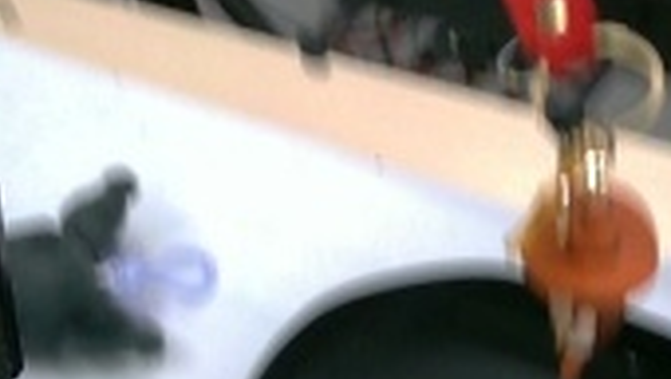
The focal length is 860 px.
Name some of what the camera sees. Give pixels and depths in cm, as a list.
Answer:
- small orange charm (582, 242): 22.9 cm

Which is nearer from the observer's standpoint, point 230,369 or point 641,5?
point 641,5

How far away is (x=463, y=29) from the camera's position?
0.225 m

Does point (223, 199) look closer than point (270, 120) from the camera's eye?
Yes

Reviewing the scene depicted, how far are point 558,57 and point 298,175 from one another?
0.890 ft

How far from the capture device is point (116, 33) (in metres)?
0.609

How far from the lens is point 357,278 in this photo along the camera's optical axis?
395mm

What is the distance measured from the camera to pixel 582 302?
0.756ft

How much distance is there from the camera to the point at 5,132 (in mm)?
526

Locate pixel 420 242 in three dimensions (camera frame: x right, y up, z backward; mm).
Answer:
(39, -25, -402)

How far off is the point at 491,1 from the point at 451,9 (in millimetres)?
12

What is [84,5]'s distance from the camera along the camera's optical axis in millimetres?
646

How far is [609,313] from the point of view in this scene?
0.772 feet

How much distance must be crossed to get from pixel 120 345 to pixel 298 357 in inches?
3.04

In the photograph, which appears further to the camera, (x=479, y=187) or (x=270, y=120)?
(x=270, y=120)

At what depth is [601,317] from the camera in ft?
0.787

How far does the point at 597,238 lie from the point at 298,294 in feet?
0.625

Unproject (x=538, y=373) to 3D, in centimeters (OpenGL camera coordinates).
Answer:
(8.0, -7.3, -34.2)
